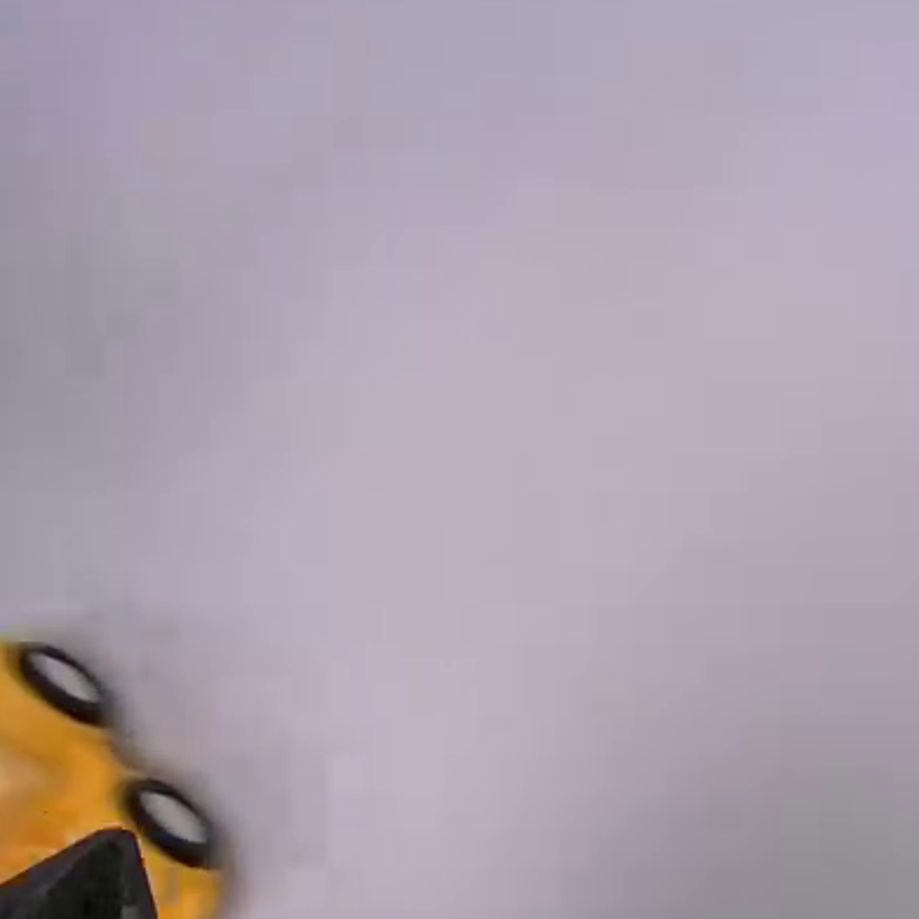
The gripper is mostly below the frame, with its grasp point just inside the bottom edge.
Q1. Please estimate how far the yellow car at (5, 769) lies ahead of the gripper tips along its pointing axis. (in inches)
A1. 3.6in

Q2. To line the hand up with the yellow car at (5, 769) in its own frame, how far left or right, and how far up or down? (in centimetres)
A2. left by 13.5cm, then down by 6.4cm

